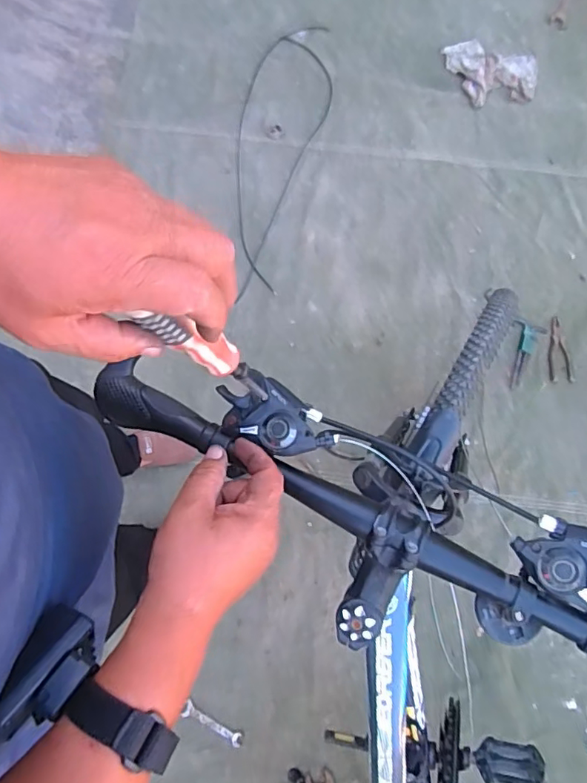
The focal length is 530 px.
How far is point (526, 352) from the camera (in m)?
1.228
